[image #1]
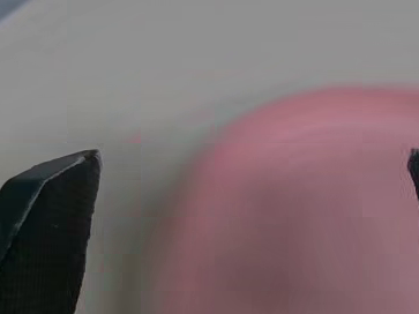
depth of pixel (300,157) 0.201 m.
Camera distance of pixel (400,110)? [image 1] 0.227 m.
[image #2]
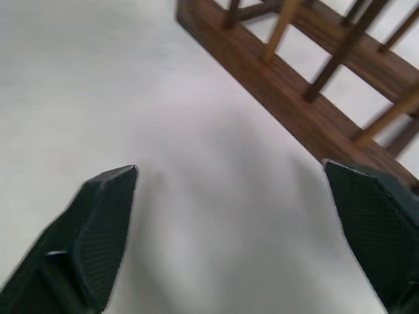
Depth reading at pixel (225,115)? 0.155 m.
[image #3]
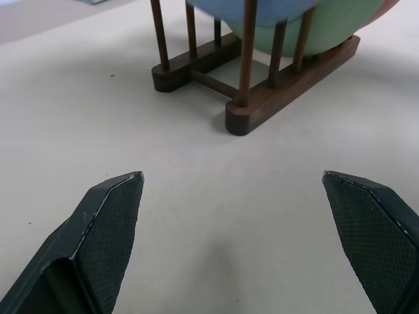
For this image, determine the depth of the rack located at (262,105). 0.200 m.
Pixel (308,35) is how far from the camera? 0.218 m.
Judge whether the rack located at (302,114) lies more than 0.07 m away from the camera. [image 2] Yes.
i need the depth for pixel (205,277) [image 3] 0.127 m.
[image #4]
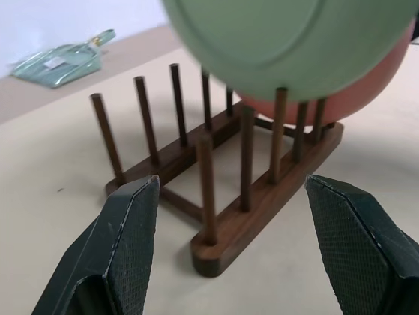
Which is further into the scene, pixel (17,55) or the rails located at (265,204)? Pixel (17,55).
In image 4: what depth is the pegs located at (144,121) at 0.244 m.
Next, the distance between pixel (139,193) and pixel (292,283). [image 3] 0.085 m.
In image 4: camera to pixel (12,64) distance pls 0.559 m.
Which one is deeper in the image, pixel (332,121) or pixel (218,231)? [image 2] Pixel (332,121).
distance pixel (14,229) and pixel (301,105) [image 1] 0.181 m.
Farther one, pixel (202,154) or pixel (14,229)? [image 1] Pixel (202,154).
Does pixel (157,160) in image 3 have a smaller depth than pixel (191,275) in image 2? No.
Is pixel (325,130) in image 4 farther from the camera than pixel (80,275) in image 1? Yes.
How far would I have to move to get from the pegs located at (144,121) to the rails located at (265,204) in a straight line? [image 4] 0.117 m.
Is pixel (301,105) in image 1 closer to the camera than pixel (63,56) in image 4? Yes.
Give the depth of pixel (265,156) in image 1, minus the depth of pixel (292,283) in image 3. 0.077 m.
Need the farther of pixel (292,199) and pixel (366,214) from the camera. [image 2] Pixel (292,199).
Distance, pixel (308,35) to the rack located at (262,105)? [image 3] 0.080 m.
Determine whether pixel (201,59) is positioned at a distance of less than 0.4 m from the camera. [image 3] Yes.
